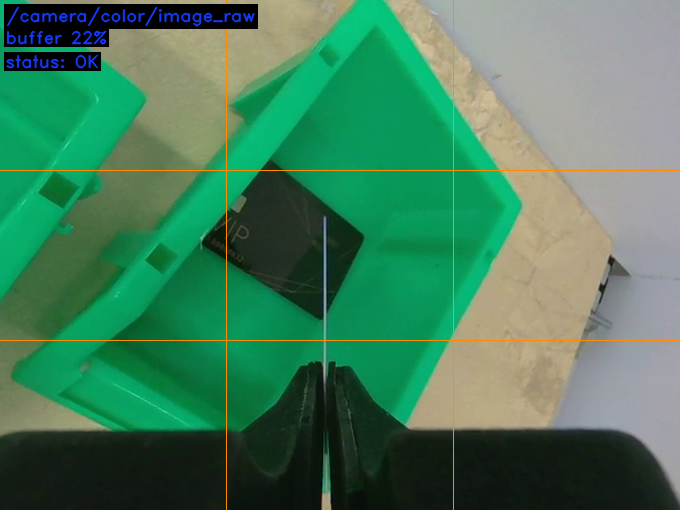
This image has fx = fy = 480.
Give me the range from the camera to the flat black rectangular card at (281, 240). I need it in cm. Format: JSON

{"result_cm": 24.3}

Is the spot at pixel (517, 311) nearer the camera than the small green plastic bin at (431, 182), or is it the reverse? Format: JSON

{"result": "small green plastic bin at (431, 182)"}

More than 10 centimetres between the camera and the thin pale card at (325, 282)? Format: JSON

{"result": true}

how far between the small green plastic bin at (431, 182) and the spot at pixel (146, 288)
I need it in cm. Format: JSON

{"result_cm": 15.3}

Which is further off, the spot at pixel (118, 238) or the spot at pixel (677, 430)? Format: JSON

{"result": "spot at pixel (677, 430)"}

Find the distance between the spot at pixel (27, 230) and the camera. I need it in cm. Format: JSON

{"result_cm": 11.7}

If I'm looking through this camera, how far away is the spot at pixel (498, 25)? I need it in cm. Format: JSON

{"result_cm": 29.0}

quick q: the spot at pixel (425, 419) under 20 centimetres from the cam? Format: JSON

{"result": false}

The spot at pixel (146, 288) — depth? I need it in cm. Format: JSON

{"result_cm": 13.7}

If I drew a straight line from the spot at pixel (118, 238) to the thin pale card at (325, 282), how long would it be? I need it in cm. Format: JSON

{"result_cm": 10.7}

